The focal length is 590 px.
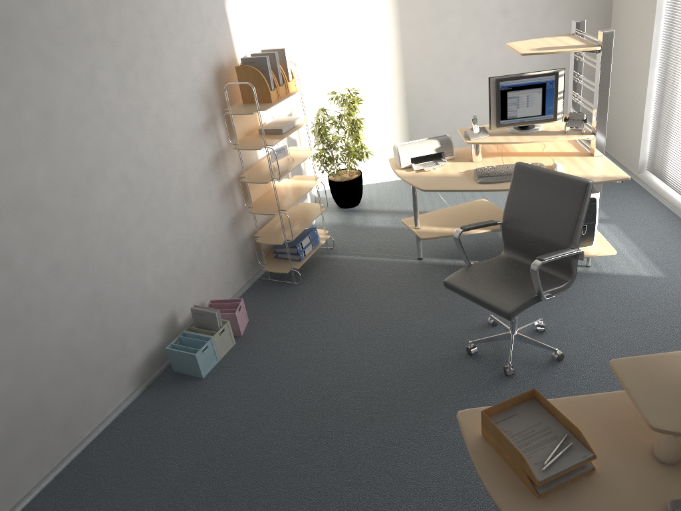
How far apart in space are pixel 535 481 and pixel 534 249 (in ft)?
5.89

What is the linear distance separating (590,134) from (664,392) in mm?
2570

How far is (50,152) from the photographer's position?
9.88 ft

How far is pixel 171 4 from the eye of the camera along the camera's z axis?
3653 millimetres

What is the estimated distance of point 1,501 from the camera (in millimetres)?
2966

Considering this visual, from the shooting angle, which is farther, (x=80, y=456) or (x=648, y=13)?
(x=648, y=13)

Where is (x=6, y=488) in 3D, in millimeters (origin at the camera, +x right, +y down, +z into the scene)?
(-1690, 1175, 2982)

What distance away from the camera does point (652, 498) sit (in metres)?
1.80

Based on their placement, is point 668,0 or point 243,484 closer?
point 243,484

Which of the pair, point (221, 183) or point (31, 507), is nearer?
point (31, 507)

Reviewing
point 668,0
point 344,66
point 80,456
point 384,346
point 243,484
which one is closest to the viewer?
point 243,484

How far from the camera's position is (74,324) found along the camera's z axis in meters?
3.25

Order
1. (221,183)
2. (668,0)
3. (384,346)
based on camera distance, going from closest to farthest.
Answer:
(384,346) < (221,183) < (668,0)

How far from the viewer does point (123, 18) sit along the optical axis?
334cm

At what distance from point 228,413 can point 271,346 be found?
619 mm

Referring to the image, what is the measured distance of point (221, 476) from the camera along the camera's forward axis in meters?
3.05

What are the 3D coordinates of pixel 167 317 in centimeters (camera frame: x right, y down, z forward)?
(-114, 41, 391)

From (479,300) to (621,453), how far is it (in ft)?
4.28

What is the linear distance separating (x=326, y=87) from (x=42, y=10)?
3138 mm

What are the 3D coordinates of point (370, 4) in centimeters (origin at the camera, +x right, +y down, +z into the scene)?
(27, -227, 535)

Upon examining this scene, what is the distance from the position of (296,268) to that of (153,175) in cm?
135

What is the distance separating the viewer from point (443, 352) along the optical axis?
144 inches

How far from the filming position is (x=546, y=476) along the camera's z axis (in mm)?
1831
